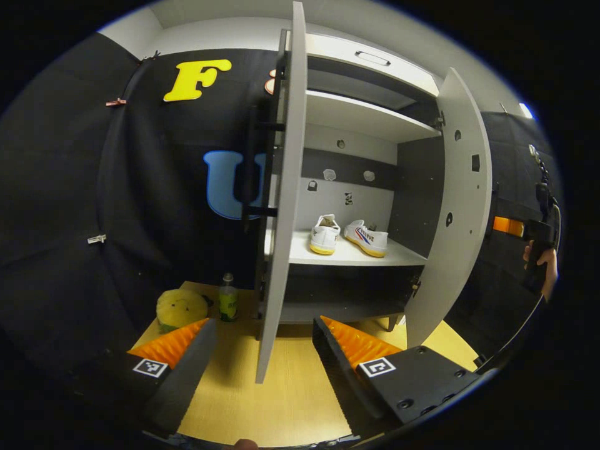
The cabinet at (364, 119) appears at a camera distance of 52.9 centimetres.
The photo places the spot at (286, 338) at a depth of 52.0 centimetres.
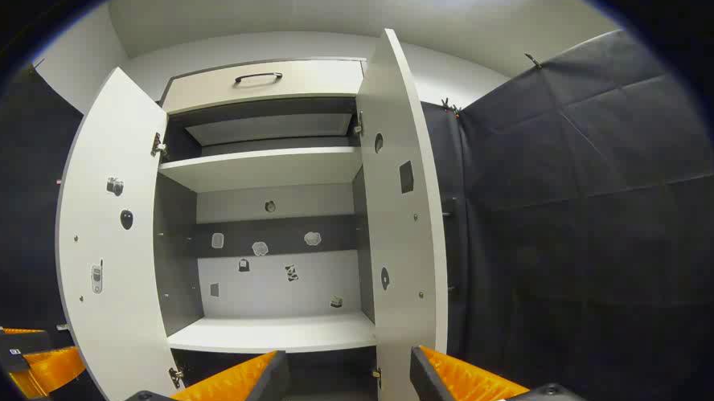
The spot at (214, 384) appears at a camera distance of 7.6 centimetres.
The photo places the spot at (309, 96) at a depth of 59.1 centimetres.
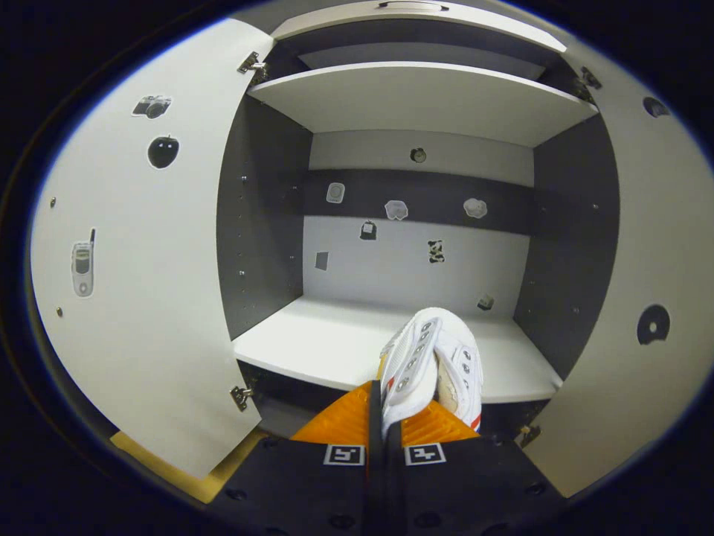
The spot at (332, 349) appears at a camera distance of 32.4 centimetres.
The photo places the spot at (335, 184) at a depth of 48.2 centimetres.
